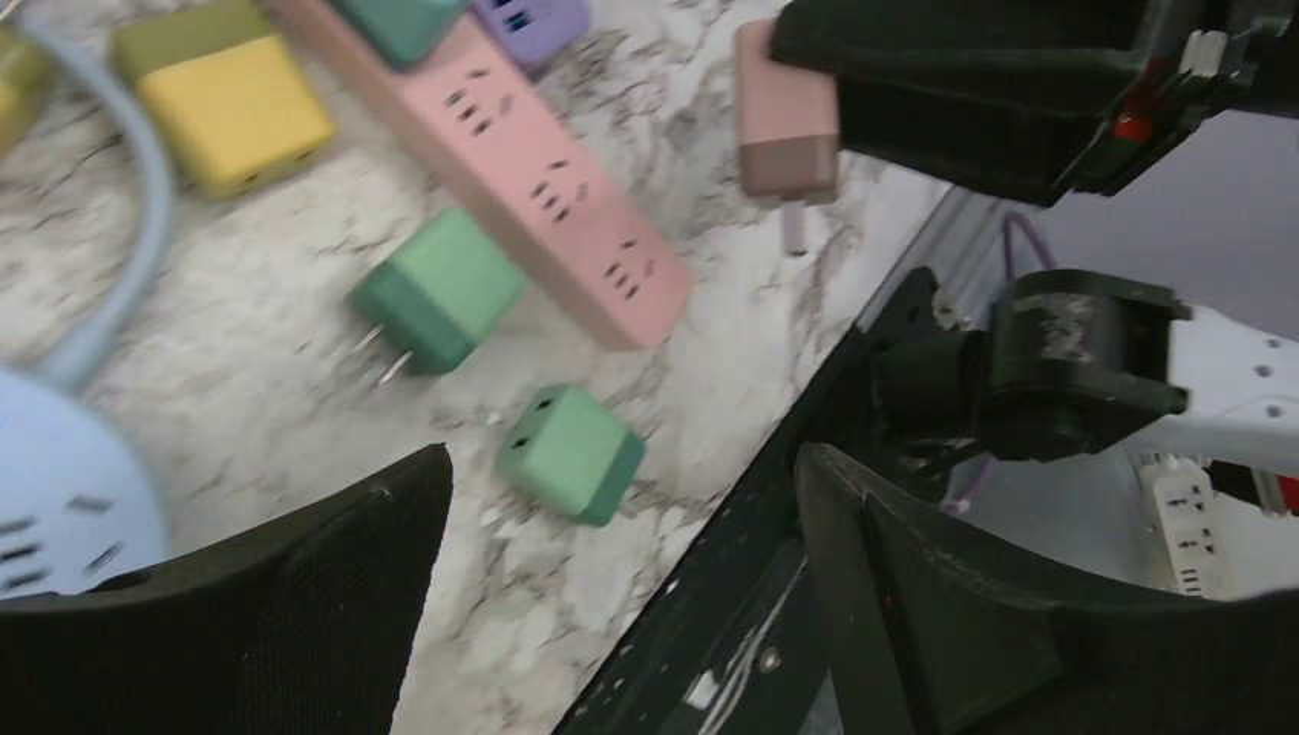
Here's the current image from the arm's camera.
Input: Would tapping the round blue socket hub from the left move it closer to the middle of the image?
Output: yes
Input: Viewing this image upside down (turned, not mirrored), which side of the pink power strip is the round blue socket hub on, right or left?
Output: right
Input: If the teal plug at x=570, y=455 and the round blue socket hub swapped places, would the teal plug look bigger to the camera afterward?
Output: yes
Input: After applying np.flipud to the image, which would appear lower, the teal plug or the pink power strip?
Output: the pink power strip
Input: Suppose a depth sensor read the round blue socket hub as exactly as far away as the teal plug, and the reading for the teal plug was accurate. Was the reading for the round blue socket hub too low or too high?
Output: too high
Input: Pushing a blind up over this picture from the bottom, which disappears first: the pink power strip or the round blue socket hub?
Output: the round blue socket hub
